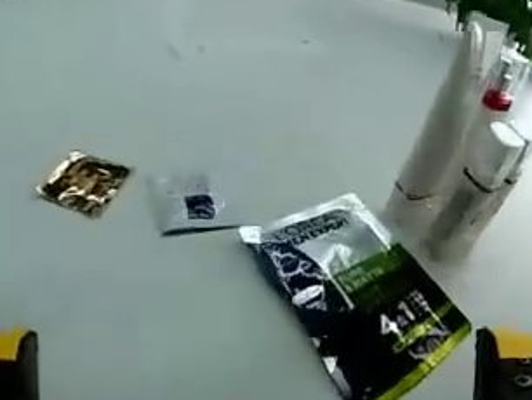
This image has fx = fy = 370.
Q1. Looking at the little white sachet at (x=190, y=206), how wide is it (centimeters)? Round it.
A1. Around 5 centimeters, I'd say.

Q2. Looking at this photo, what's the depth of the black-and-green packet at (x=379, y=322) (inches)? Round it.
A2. 9 inches, roughly.

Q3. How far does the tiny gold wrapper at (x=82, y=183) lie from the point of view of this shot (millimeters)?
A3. Around 281 millimeters.

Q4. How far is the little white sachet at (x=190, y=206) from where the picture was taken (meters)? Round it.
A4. Its depth is about 0.29 meters.

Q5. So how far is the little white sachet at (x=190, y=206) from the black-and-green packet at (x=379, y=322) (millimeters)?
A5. roughly 167 millimeters

